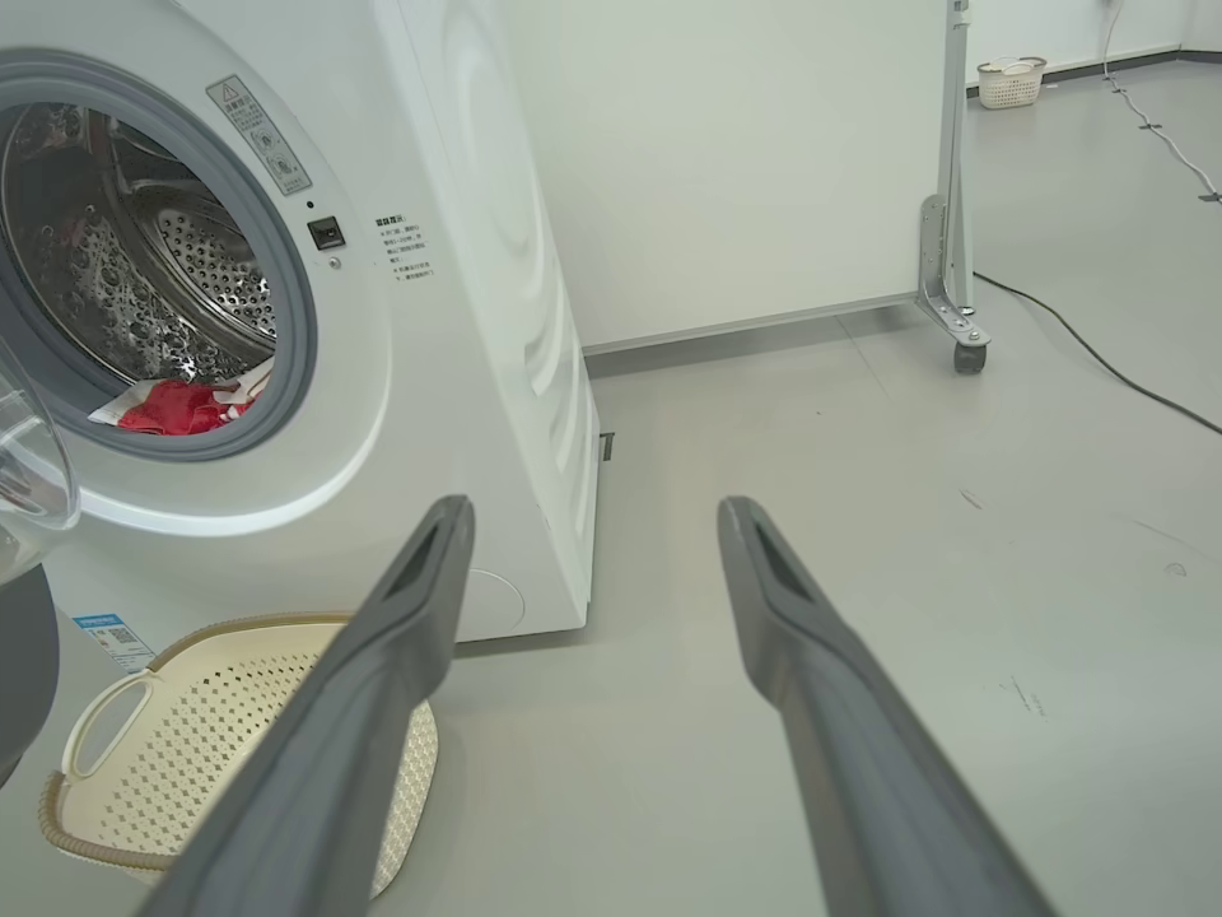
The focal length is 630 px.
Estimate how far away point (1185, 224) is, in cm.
118.5
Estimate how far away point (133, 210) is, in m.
0.74
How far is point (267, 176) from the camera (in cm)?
43.2
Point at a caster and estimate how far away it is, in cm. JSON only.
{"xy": [970, 354], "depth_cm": 92.5}
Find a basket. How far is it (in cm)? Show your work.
Pixel: (121, 810)
Edge pixels: (77, 858), (249, 619)
Span in pixels = √((249 − 77)² + (858 − 619)²) = 294 px
Actual span ≈ 24.0 cm
Depth = focal length × actual span / span in pixels = 630 × 24.0 / 294 = 51.4 cm
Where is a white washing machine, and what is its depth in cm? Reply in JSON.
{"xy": [285, 218], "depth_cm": 44.8}
